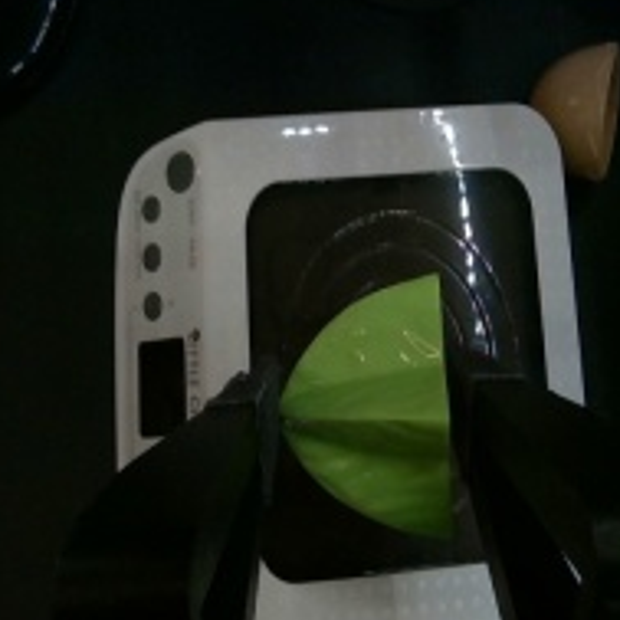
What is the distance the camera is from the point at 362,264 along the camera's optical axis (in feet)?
0.780

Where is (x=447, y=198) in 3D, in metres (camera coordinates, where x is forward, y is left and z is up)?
(0.242, -0.066, 0.040)

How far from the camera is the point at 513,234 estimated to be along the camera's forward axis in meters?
0.240

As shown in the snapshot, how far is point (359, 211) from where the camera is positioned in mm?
241

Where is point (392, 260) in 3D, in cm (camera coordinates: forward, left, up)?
(23.8, -3.8, 1.7)

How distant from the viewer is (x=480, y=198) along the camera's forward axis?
0.242 metres

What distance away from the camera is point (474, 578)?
22.5 cm

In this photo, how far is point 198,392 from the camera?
0.758 ft

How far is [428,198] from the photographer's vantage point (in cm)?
24.2

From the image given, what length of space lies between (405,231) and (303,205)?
0.048 meters

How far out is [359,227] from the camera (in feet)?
0.789

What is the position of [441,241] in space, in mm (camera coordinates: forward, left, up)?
(240, -62, 24)

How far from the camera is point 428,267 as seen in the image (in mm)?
238
